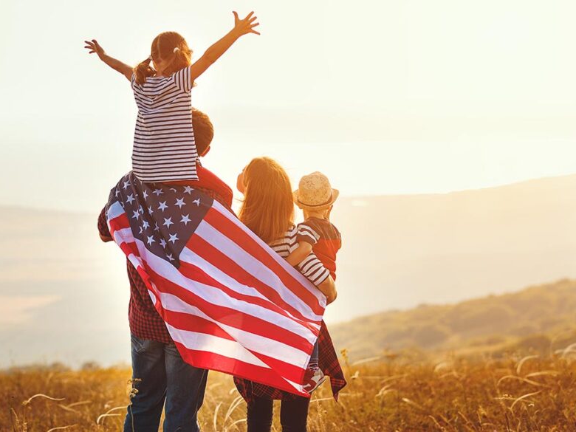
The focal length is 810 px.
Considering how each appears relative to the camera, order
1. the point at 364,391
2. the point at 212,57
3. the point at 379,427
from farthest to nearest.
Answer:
the point at 364,391, the point at 379,427, the point at 212,57

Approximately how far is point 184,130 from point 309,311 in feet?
4.91

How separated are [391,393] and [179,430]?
388 cm

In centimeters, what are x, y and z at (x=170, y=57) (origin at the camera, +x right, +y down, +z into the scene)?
(-77, -104, 529)

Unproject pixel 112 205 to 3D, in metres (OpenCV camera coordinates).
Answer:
(-1.21, -0.07, 5.53)

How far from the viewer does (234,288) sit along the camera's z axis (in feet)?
17.8

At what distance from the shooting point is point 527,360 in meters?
10.3

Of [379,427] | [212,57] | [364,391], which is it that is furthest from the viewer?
[364,391]

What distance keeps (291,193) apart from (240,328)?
966 millimetres

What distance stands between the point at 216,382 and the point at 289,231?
4.62m

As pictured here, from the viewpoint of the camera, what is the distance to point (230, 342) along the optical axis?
529cm

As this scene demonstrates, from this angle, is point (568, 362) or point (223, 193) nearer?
point (223, 193)

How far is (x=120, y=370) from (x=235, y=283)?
24.5ft

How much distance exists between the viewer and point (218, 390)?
9.13 m

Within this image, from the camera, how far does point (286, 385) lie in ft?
17.3

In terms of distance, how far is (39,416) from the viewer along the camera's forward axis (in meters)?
8.71

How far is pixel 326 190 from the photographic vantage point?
554cm

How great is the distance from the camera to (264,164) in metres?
5.44

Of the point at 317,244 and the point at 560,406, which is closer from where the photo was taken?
the point at 317,244

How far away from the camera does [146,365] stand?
5.33 metres

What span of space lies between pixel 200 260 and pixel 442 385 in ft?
15.2

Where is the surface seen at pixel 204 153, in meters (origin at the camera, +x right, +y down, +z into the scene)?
(-0.56, -0.42, 5.44)

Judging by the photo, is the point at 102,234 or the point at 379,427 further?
the point at 379,427
